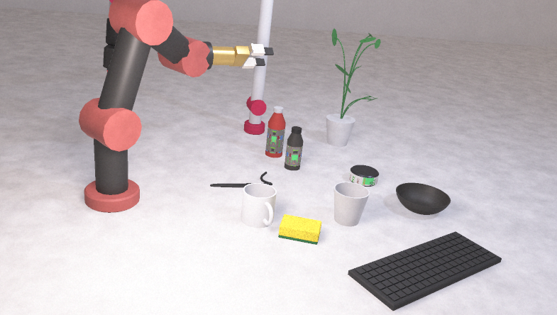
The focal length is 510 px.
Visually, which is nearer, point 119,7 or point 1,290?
point 1,290

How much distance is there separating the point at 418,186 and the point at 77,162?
0.961m

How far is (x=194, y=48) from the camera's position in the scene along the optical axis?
133.2 cm

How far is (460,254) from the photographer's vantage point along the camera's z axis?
1155mm

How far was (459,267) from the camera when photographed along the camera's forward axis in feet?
3.613

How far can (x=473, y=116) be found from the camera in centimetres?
227.2

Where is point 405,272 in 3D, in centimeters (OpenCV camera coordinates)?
(26.8, 24.2, 107.0)

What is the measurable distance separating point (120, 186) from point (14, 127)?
63.8 cm

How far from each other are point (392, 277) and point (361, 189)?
28.6 centimetres

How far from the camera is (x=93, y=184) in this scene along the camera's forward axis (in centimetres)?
124.4

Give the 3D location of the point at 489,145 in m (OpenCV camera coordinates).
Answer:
(0.799, -0.044, 1.926)

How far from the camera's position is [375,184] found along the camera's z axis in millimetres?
1485

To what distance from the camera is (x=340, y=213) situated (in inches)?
48.95

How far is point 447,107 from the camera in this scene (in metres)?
2.371

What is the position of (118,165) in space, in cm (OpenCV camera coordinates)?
(-37.2, 1.9, 118.7)

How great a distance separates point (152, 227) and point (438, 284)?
2.077 ft

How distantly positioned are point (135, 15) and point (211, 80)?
4.286 ft

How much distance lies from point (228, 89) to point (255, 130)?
0.572 meters

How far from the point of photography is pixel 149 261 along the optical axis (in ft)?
3.408
